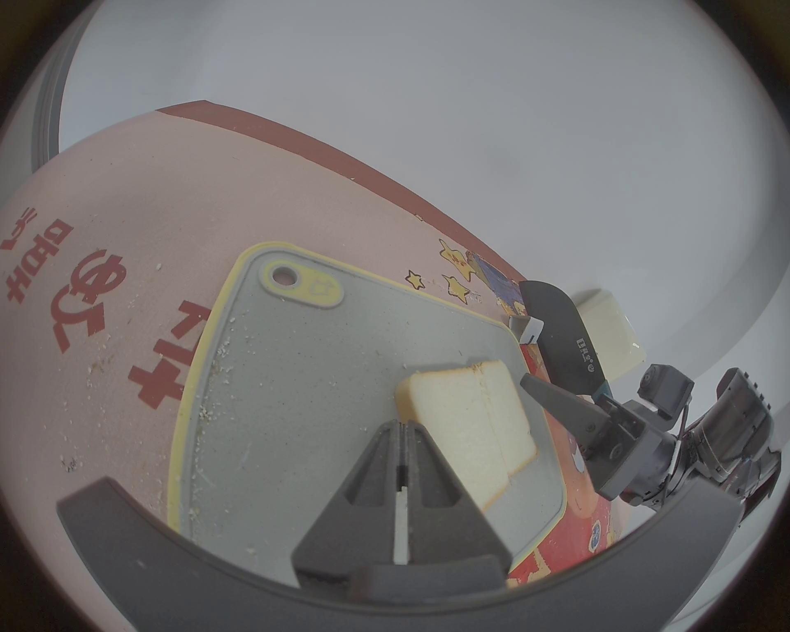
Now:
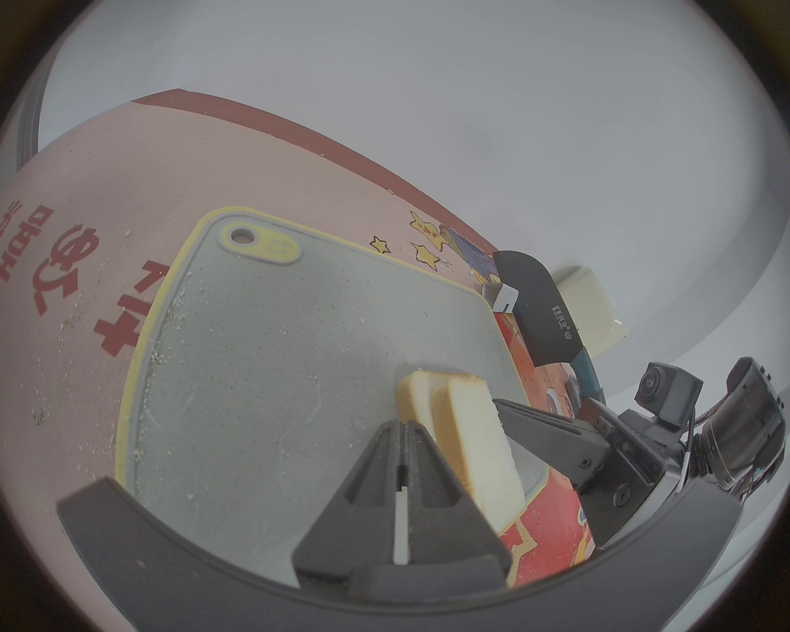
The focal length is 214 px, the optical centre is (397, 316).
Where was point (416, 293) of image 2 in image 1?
[451, 332]
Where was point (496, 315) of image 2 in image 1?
[522, 347]
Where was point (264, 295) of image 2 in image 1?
[311, 344]
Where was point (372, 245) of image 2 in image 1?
[407, 280]
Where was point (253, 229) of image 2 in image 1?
[295, 268]
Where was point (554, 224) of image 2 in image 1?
[575, 247]
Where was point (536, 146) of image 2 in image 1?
[560, 170]
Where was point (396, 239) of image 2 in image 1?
[429, 272]
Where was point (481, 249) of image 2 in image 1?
[505, 275]
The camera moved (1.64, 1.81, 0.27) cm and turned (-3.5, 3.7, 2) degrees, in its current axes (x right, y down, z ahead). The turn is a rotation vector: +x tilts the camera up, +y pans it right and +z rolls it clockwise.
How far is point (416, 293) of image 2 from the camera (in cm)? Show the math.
In image 1: (451, 332)
Lens distortion: small
With the camera's turn undone = (451, 332) rotated by (3.5, -3.7, -2) degrees = (437, 317)
Disparity in y = 317 − 293 = 24 px
Pixels from centre = 317 − 316 = 1 px
Depth = (focal length × move down − pixels from centre × move ahead) ÷ disparity = (214 × 1.81 − 1 × 0.27) ÷ 24 = (387.34 − 0.27) ÷ 24 = 387.07 ÷ 24 = 16.1 cm
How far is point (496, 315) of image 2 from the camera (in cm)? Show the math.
In image 1: (522, 347)
Lens distortion: too large to triangulate
Depth by eye ≈ 23.6 cm
